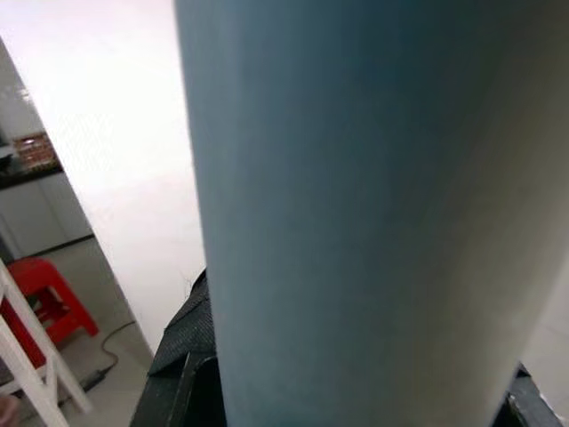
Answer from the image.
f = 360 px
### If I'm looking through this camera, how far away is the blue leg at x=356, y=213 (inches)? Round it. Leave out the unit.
2

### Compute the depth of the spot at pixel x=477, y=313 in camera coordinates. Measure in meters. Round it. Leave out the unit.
0.05

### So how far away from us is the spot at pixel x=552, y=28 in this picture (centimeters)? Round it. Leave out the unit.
4

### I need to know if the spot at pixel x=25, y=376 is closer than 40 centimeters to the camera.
No

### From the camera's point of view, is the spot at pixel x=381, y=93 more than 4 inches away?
No

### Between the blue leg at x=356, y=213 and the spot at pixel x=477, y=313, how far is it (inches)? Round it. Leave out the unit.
1

